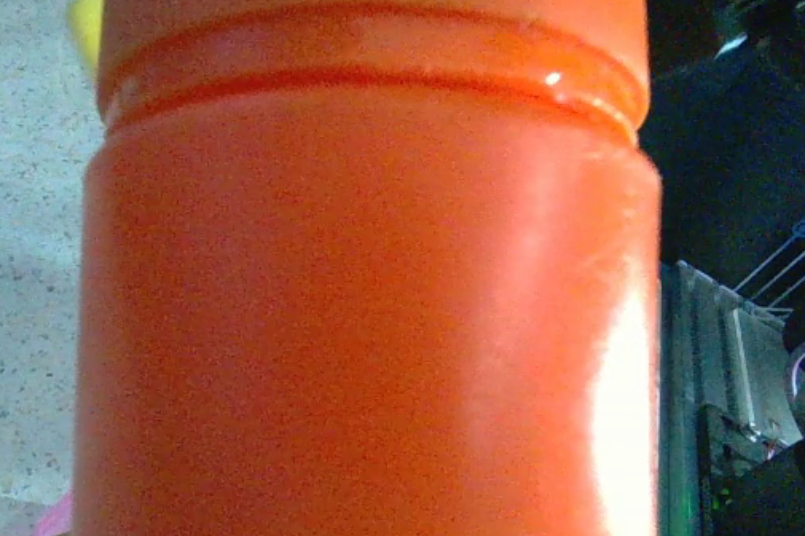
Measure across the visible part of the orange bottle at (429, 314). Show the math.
Real size ≈ 5.3 cm
Edge pixels: (81, 313), (657, 315)
Size in pixels = √((657 − 81)² + (315 − 313)²) = 576 px
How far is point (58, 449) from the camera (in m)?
0.266
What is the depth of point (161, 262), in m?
0.051
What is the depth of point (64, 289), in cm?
32.5
